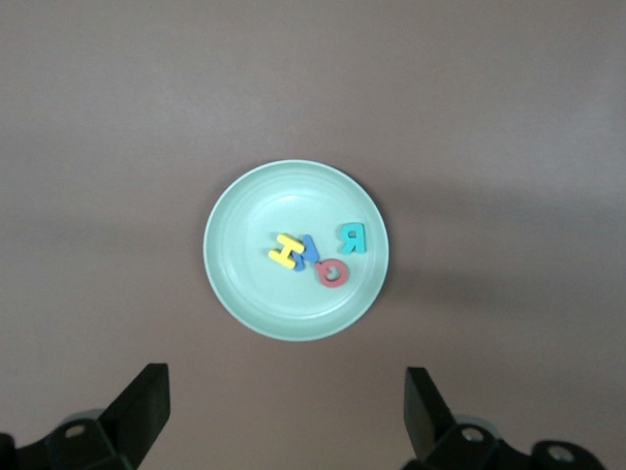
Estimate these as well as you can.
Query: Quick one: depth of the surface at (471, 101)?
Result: 414 millimeters
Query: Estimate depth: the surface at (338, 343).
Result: 473 millimeters
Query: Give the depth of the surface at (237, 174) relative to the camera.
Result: 440 millimeters
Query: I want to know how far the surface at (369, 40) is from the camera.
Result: 407 millimeters
